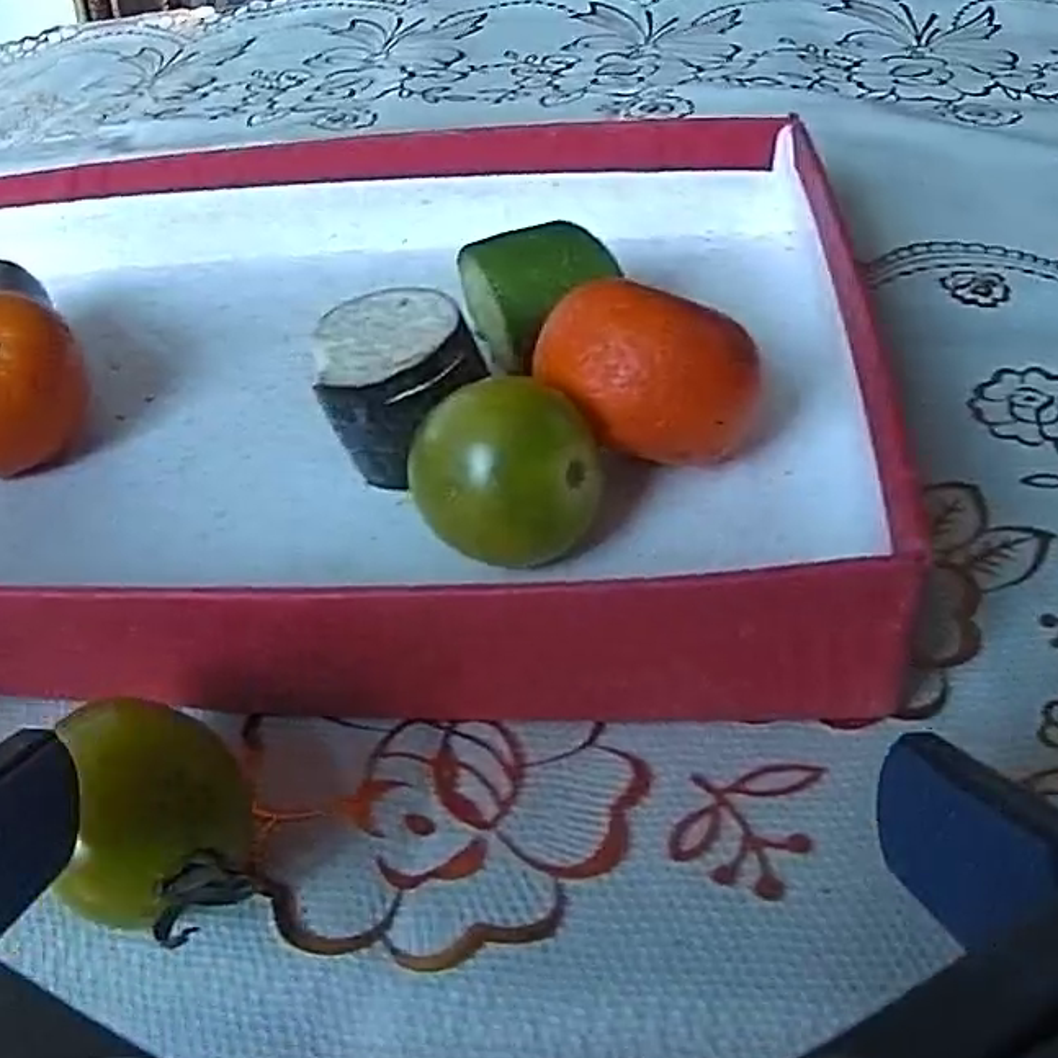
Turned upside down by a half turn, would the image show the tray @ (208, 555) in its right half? yes
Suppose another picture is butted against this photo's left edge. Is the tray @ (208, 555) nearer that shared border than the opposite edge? yes
